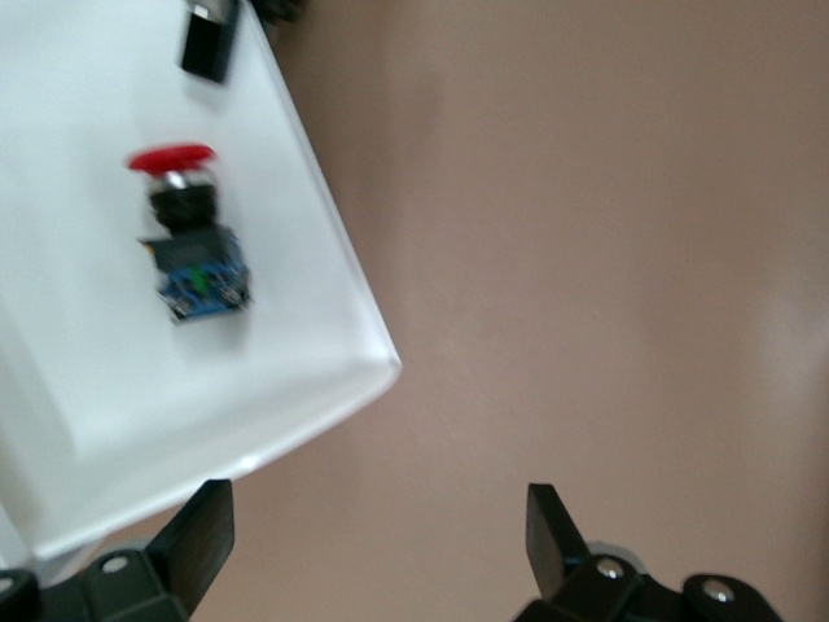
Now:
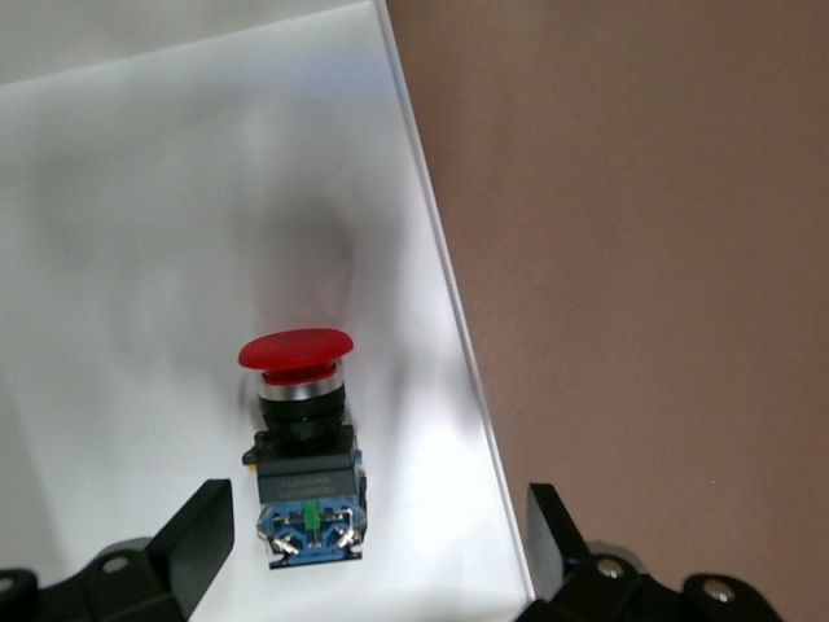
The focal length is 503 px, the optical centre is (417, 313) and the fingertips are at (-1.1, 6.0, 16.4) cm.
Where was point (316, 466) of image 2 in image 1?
[195, 239]
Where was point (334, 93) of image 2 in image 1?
out of view
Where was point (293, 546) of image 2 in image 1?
[188, 306]
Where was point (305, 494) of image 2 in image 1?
[190, 263]
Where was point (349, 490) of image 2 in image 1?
[223, 257]
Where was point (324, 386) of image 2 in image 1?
[196, 181]
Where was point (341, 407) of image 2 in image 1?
[210, 196]
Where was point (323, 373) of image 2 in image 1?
[194, 171]
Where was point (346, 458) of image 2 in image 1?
[217, 230]
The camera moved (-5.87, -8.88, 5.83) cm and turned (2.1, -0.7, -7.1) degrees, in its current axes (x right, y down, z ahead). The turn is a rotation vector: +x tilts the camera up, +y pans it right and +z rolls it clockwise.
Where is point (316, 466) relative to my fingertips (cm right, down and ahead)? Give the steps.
In image 1: (195, 239)
Lens distortion: small
With the camera's turn undone = (195, 239) rotated by (-2.1, 0.7, 7.1) degrees = (213, 232)
Shift in y = 232 − 466 = -234 px
Pixels from centre = 232 − 313 = -81 px
Depth = (focal length × move down − pixels from centre × move ahead) ÷ shift = (503 × (-8.88) − (-81) × 5.83) ÷ (-234) = (-4466.64 − (-472.23)) ÷ (-234) = -3994.41 ÷ (-234) = 17.1 cm
Right of the camera = (x − centre x) × depth ÷ focal length = (316 − 417) × 17.1 ÷ 503 = -3.4 cm
Down from the camera = (y − centre y) × depth ÷ focal length = (466 − 313) × 17.1 ÷ 503 = 5.2 cm
Offset = (right, down, depth) − fingertips = (-3.4, 5.2, 17.1) − (-1.1, 6.0, 16.4) = (-2.3, -0.8, 0.7) cm
Is that point where the fingertips would close? maybe
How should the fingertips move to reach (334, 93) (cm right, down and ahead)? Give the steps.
In image 1: out of view, so can't triangulate
Depth ≈ 19.0 cm
Right of the camera = (x − centre x) × depth ÷ focal length = (334 − 417) × 19.0 ÷ 503 = -3.1 cm
Down from the camera = (y − centre y) × depth ÷ focal length = (93 − 313) × 19.0 ÷ 503 = -8.3 cm
Offset = (right, down, depth) − fingertips = (-3.1, -8.3, 19.0) − (-1.1, 6.0, 16.4) = (-2.0, -14.3, 2.6) cm
Is that point where the fingertips would close? no
